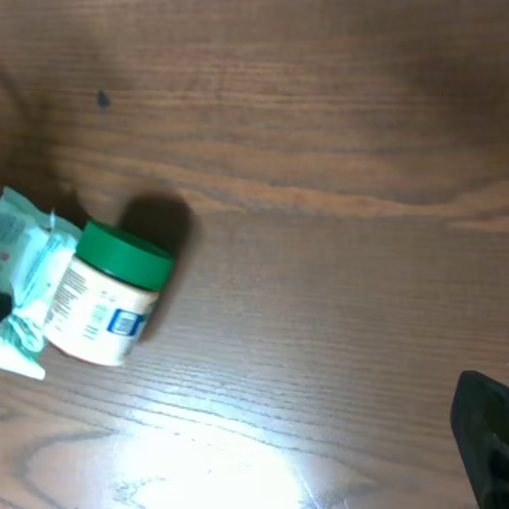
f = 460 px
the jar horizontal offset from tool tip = 60 mm to the left
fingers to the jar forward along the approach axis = 192 mm
